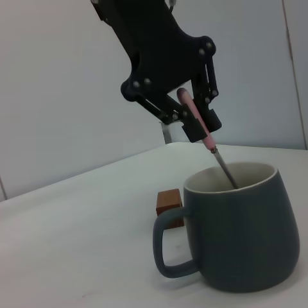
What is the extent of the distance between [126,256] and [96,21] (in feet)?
2.033

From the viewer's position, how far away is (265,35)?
671 mm

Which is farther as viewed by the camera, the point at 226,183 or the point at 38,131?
the point at 38,131

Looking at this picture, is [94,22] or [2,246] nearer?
[2,246]

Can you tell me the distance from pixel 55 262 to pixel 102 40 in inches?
23.02

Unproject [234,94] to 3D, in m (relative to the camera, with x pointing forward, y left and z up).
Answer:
(0.782, -0.161, 0.119)

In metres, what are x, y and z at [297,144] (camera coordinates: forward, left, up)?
(0.695, -0.253, 0.018)

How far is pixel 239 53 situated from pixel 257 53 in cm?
4.3

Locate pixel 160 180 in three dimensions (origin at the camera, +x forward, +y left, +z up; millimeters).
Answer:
(702, -11, -48)

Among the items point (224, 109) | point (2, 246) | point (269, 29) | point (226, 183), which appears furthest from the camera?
point (224, 109)

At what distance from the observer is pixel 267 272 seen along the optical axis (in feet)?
1.008

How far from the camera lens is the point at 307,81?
63.5cm

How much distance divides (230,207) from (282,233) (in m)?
0.048

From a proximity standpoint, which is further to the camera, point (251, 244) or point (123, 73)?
point (123, 73)

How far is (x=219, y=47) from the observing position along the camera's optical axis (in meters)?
0.772

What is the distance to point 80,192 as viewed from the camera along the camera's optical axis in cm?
74.7

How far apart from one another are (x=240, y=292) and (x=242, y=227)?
0.060 meters

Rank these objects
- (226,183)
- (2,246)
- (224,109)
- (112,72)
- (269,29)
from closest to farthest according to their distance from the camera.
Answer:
(226,183)
(2,246)
(269,29)
(224,109)
(112,72)

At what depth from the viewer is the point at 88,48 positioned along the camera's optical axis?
0.881 metres

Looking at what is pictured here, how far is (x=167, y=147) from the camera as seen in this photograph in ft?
3.231

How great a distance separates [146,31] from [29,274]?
0.300 meters

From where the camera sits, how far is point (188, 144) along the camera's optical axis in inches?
37.46

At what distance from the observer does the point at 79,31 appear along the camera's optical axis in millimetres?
867
